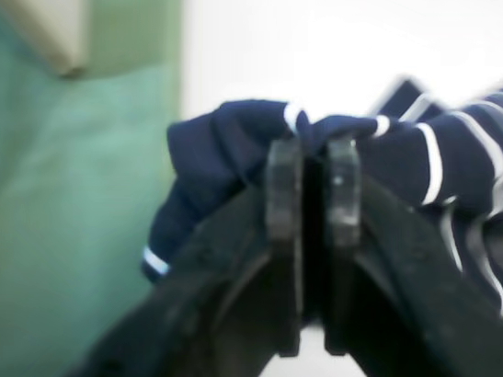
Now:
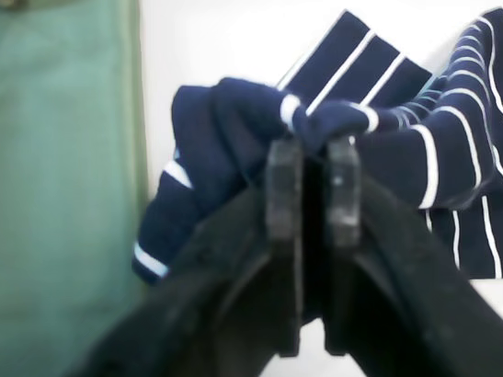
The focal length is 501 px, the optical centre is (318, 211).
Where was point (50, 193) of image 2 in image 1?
[91, 253]
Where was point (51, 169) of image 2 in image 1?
[93, 230]
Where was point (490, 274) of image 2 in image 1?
out of view
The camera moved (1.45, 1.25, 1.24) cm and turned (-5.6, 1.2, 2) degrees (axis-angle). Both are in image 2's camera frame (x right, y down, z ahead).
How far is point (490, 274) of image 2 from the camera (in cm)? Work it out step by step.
In image 1: out of view, so can't triangulate
Depth by eye ≈ 30.2 cm
